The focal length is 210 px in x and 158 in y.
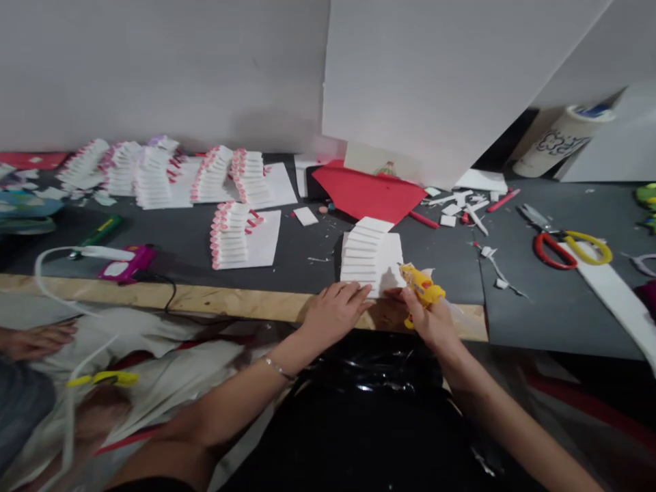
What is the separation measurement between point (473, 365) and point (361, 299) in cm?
18.3

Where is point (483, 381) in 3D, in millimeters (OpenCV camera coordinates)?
(195, 225, 251)

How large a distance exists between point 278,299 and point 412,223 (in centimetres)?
35.9

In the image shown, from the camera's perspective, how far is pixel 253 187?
1.810ft

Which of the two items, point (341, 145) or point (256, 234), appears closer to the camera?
point (256, 234)

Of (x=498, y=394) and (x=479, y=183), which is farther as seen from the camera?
(x=479, y=183)

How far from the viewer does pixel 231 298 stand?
426mm

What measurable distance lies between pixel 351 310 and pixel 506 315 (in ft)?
0.887

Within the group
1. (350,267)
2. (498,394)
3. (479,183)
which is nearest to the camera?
(498,394)

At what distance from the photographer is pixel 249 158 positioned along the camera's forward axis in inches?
21.31

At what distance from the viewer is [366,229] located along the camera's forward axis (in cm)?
41.8

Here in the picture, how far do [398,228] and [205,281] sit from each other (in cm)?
43.5

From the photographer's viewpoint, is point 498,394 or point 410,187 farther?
point 410,187

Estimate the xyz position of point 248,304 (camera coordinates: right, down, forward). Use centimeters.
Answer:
(-14.8, 14.6, 41.2)

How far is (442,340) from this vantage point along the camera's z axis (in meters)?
0.273

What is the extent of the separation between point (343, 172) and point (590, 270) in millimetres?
591

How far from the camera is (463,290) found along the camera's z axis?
0.377 metres

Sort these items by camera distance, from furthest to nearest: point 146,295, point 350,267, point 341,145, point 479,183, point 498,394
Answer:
1. point 341,145
2. point 479,183
3. point 146,295
4. point 350,267
5. point 498,394

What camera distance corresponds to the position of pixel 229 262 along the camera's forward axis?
45.8 centimetres

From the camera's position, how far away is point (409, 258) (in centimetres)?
43.1

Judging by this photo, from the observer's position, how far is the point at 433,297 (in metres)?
0.285

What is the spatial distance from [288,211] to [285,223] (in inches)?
1.78

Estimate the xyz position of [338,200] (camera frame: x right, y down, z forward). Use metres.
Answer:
(0.027, -0.141, 0.508)
